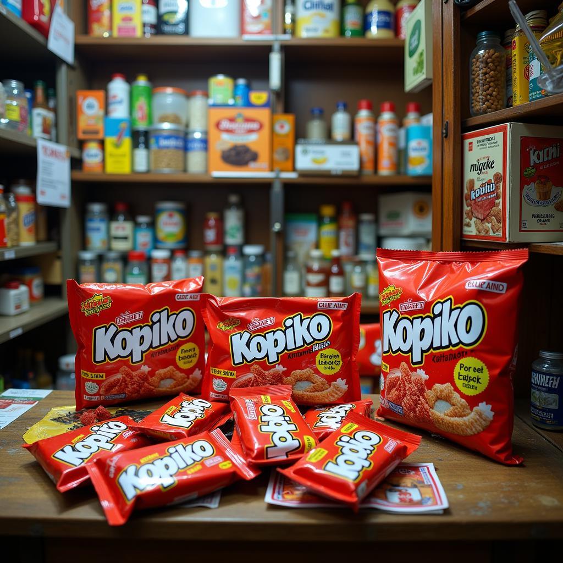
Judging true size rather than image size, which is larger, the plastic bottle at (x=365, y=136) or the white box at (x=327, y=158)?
I'd go with the plastic bottle.
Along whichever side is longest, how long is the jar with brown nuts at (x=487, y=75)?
around 0.13 metres
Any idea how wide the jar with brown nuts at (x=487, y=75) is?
Close to 0.06 metres.
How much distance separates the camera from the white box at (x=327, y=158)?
The depth is 2.02 metres.
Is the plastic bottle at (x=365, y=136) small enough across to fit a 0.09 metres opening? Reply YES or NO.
YES
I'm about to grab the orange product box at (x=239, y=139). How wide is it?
0.17 metres, roughly.
